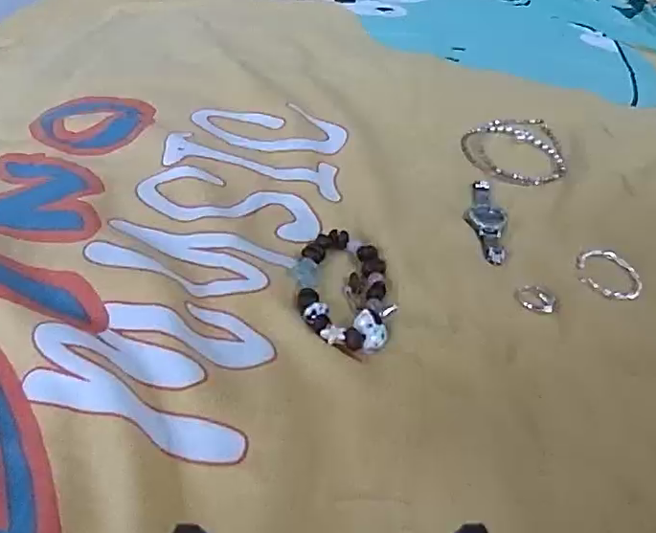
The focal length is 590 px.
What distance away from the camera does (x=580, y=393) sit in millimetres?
239

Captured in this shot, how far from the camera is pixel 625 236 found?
0.329 meters

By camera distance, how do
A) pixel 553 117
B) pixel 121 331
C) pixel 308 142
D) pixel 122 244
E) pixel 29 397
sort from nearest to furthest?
pixel 29 397, pixel 121 331, pixel 122 244, pixel 308 142, pixel 553 117

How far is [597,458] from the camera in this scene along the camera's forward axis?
213 millimetres

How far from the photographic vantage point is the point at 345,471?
206 millimetres

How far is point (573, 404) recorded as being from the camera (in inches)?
9.21

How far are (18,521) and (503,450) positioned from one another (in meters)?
0.189

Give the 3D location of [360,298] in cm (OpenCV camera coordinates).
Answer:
(1.5, 1.5, 28.1)

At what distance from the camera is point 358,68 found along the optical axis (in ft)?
1.566

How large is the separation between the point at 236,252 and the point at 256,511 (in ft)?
0.466

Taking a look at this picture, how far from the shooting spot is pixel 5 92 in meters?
0.489

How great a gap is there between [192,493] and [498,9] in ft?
2.118

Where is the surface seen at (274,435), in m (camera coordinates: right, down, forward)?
(-0.020, 0.063, 0.214)

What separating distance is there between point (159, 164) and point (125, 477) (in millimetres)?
219

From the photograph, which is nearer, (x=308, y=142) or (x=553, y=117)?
(x=308, y=142)

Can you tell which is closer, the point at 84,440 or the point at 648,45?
the point at 84,440

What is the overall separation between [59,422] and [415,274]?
0.183 m

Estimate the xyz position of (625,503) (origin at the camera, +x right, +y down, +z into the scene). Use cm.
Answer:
(11.8, 8.8, 19.6)

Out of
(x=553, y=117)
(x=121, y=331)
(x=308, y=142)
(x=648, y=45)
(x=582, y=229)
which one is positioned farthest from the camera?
(x=648, y=45)

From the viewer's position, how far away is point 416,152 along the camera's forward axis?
385mm

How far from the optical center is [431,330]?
26.7cm

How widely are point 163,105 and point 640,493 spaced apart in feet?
1.301

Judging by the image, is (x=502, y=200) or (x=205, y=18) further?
(x=205, y=18)
